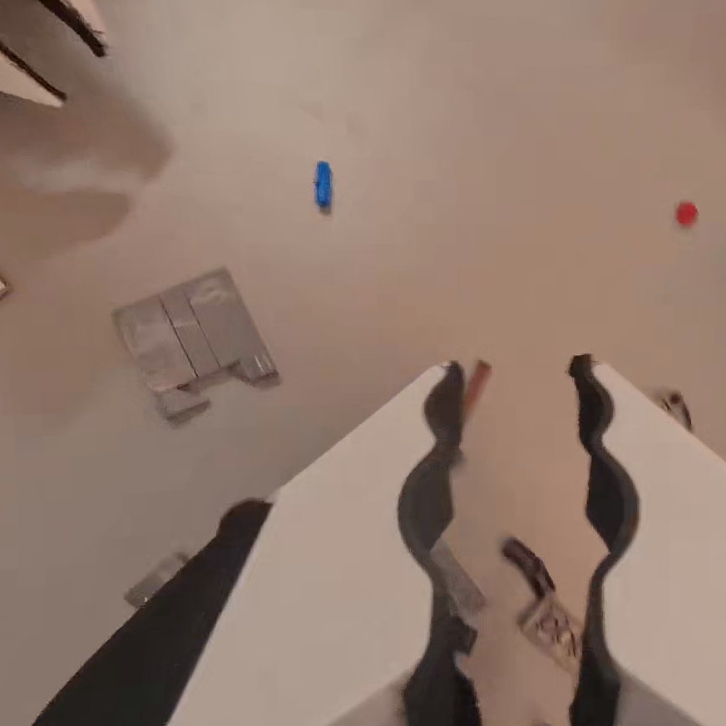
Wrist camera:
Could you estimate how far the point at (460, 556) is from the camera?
23.6 centimetres
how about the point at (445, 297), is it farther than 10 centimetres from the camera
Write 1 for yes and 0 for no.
1
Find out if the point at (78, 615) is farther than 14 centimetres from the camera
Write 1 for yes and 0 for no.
1
